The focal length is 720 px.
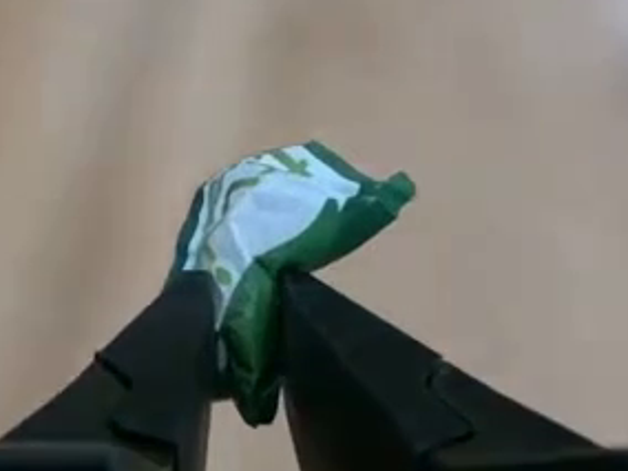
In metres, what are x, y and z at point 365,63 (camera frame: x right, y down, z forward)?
(0.020, -0.070, 0.294)

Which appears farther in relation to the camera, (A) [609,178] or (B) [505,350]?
(A) [609,178]

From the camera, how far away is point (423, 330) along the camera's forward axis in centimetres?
24.4

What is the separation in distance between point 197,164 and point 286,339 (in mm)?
138

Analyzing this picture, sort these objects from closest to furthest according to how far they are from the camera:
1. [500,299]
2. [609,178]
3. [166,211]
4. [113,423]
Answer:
[113,423] < [166,211] < [500,299] < [609,178]

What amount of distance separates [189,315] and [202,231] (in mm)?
23

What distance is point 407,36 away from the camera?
12.41 inches

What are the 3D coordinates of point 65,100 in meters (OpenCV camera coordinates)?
(-0.079, -0.043, 0.217)

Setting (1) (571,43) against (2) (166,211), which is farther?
(1) (571,43)

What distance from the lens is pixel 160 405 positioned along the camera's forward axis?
0.214 feet

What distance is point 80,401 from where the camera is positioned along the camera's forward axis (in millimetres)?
64

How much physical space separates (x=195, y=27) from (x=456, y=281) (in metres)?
0.130

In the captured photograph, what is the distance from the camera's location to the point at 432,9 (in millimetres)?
333

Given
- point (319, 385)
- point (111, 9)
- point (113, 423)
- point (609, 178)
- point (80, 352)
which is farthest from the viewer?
point (609, 178)

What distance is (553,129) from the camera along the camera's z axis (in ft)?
1.083

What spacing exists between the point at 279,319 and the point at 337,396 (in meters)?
0.025

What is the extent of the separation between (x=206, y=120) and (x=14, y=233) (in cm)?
8.0

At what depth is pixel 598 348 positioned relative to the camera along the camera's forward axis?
279 mm

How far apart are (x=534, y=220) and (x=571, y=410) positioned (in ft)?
0.238

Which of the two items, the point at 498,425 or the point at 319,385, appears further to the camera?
the point at 319,385

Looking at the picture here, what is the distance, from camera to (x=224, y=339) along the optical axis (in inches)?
3.86

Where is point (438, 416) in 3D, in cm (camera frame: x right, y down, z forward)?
(1.0, 1.6, 6.8)

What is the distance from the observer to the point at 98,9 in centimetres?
24.1
